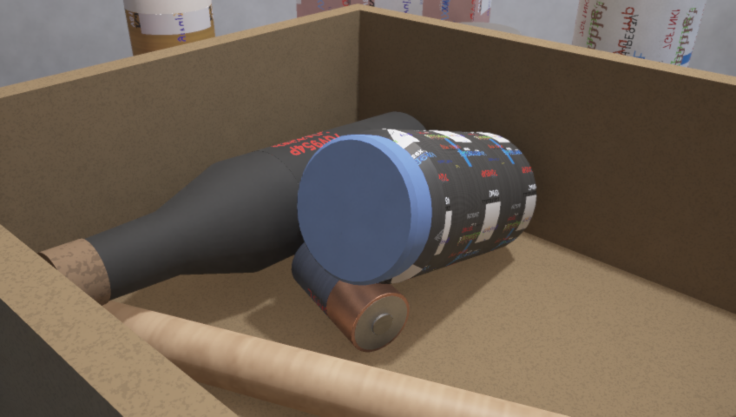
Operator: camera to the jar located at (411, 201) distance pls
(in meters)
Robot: About 0.243 m.
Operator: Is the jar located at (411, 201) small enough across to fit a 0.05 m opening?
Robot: Nope.
